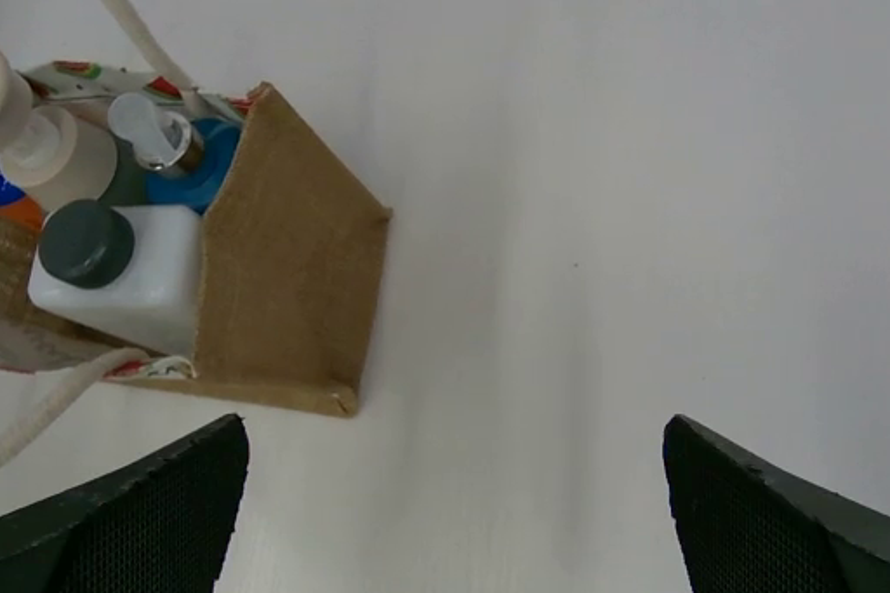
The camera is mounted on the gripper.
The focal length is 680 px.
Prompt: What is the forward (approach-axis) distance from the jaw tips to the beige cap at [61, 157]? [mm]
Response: Approx. 173 mm

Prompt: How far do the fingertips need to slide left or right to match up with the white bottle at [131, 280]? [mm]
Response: Left 135 mm

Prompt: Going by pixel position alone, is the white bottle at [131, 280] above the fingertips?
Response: Yes

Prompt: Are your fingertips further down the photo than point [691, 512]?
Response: No

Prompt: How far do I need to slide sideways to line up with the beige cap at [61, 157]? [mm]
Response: Left 177 mm

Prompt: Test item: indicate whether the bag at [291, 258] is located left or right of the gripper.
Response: Left

